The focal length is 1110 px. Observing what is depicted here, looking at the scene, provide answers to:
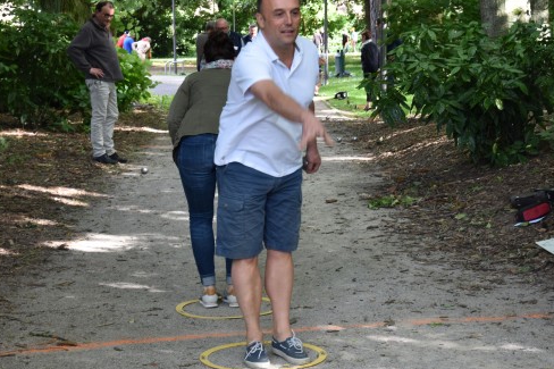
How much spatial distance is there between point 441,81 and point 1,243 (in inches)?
180

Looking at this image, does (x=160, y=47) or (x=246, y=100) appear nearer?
(x=246, y=100)

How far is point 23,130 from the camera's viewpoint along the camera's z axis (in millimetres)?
18009

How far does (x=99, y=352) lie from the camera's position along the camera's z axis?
6.15 metres

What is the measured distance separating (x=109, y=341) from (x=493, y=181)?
5448mm

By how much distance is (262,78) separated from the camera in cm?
552

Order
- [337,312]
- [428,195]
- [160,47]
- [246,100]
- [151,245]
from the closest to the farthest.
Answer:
[246,100] → [337,312] → [151,245] → [428,195] → [160,47]

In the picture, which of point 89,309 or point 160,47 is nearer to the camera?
point 89,309

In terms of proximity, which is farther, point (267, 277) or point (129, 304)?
point (129, 304)

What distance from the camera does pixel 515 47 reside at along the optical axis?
35.7ft

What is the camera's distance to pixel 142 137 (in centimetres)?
1851

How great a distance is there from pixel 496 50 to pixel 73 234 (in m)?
4.55

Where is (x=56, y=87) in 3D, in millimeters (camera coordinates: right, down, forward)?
(-3612, -1579, 18286)

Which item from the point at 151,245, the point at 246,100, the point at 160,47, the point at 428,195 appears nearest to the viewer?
the point at 246,100

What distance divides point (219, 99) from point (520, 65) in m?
4.59

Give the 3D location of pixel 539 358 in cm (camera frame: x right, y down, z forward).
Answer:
(139, 92, 582)

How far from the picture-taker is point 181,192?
486 inches

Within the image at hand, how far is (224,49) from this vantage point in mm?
7318

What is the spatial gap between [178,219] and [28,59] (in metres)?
8.43

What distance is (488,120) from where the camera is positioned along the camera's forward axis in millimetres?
11371

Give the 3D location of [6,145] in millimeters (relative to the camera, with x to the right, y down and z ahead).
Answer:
(-3772, -537, 15583)

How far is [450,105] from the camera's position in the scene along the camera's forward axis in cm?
1106

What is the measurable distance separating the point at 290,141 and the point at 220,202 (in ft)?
1.66
